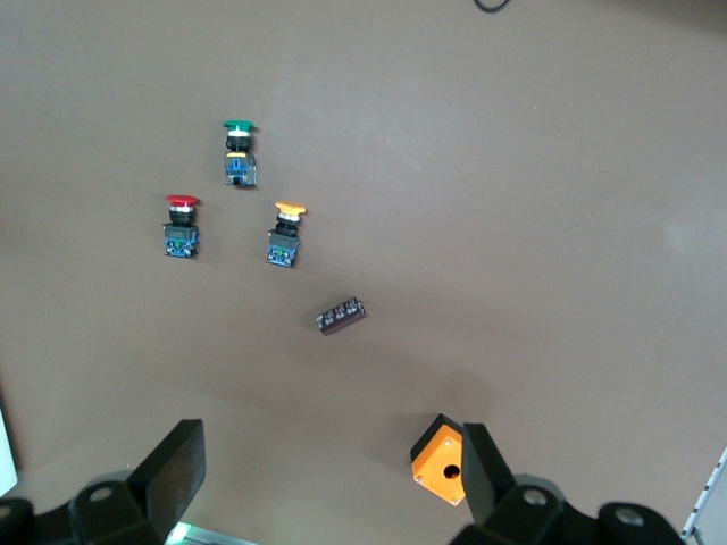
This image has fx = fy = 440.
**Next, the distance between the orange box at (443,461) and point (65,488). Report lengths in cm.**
About 56.9 centimeters, straight-line.

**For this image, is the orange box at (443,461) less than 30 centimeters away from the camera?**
no

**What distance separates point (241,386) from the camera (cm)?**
Maybe 62.4 centimeters.

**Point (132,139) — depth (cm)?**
It's roughly 56.7 centimeters from the lens.

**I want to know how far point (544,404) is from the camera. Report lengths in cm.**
I'd say 62.1 centimeters.

